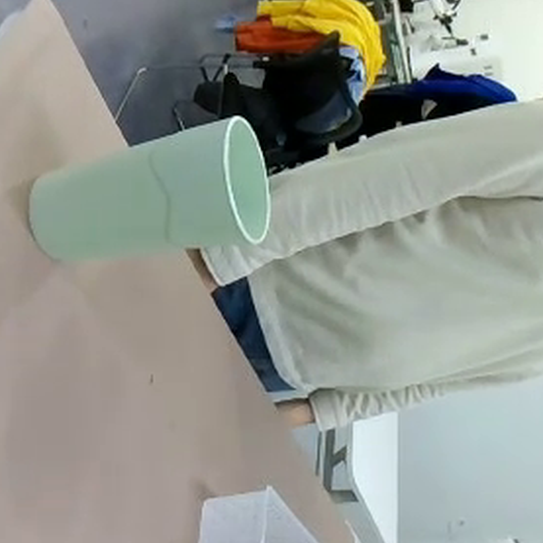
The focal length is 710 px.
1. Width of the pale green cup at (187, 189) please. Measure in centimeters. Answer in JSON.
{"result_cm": 7.2}
